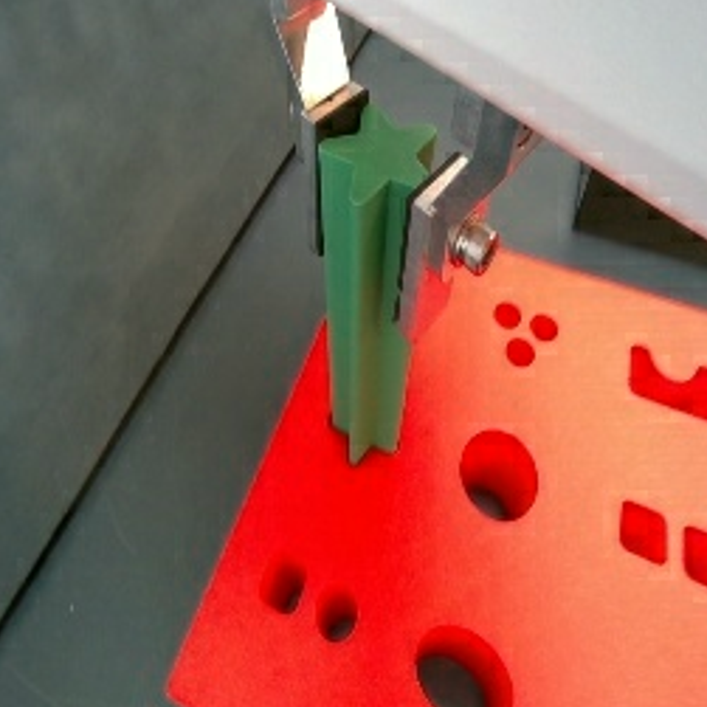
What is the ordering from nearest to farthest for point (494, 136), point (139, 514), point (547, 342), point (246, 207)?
1. point (494, 136)
2. point (547, 342)
3. point (139, 514)
4. point (246, 207)

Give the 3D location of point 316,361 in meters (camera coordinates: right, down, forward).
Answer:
(-0.021, 0.004, 0.250)

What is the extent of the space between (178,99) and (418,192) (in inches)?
11.77

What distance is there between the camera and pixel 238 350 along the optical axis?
0.322 meters

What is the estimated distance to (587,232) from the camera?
13.64 inches

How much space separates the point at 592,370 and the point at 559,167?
0.209 m

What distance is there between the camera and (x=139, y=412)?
11.89 inches

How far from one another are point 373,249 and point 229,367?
20.9 cm

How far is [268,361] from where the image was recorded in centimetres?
31.5

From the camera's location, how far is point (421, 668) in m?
0.214

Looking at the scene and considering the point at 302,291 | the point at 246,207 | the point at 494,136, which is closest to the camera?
the point at 494,136

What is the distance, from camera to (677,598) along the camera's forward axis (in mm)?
186

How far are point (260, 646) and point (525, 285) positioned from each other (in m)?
0.204

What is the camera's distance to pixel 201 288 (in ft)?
1.133

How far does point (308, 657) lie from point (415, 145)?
0.153 meters

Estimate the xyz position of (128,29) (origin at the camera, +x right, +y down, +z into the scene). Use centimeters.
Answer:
(-16.1, -17.4, 31.1)

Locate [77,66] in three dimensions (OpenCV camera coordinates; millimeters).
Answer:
(-181, -142, 285)

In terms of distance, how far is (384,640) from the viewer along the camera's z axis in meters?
0.182

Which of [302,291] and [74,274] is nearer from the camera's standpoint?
[74,274]

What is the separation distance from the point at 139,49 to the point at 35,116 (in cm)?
8.7

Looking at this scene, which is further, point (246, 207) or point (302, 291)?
point (246, 207)

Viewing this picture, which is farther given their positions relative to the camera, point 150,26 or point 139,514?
point 150,26

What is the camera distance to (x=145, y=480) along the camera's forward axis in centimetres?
27.9
